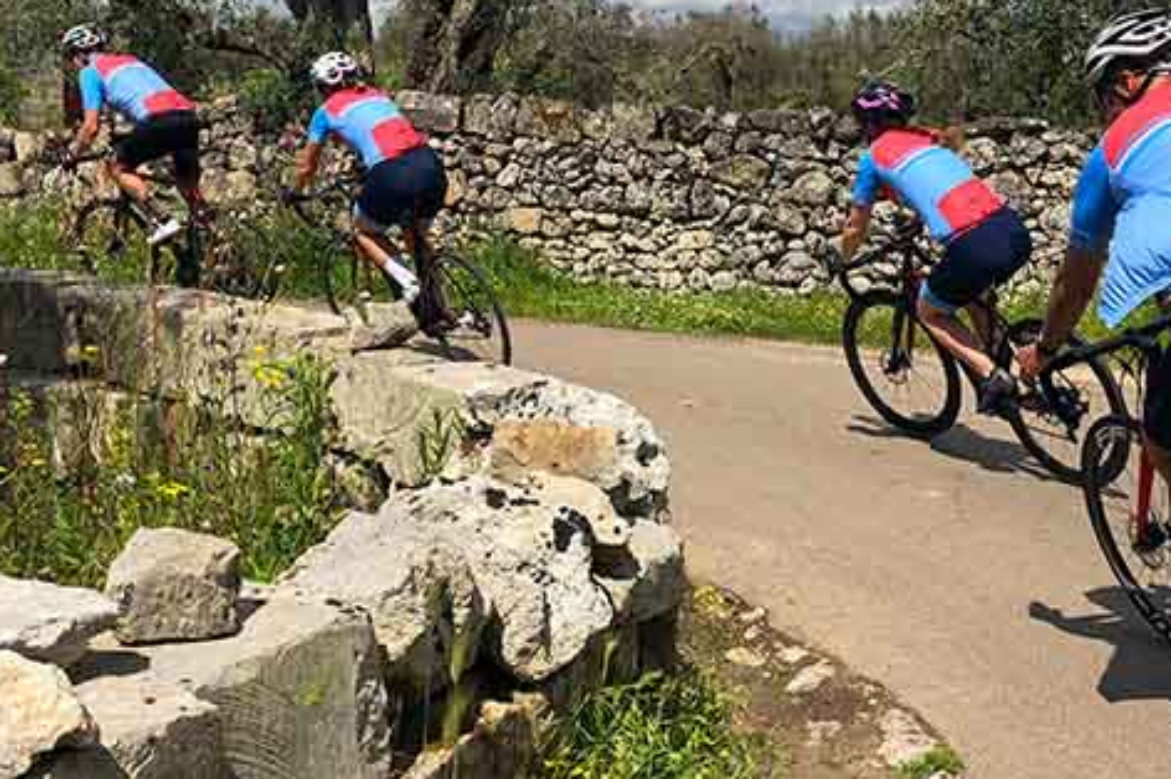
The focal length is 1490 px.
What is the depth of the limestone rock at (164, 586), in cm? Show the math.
Edge pixels: (103, 586), (242, 586)
True size ≈ 28.0 cm
Apparent size = 242 - 103 = 139 px
Depth = focal length * true size / apparent size = 1490 * 28.0 / 139 = 300.1 cm
